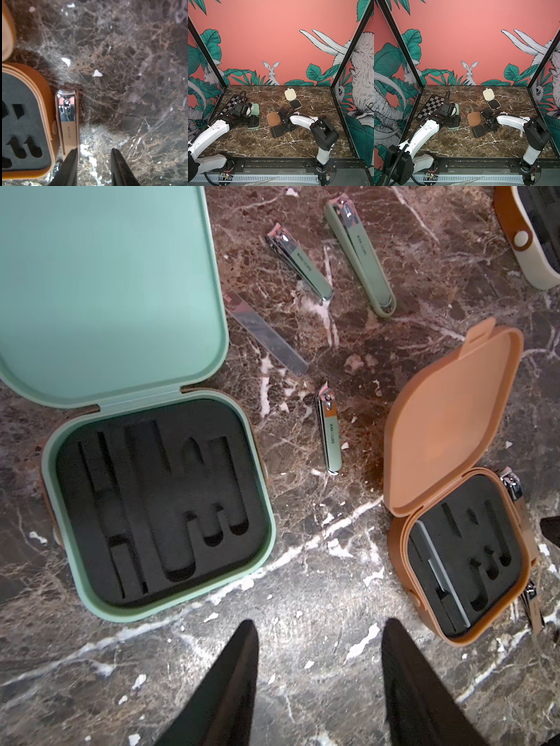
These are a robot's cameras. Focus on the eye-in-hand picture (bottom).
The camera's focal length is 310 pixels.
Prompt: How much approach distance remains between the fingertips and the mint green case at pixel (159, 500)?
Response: 9.1 cm

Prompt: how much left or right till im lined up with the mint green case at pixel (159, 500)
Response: left: 9.2 cm

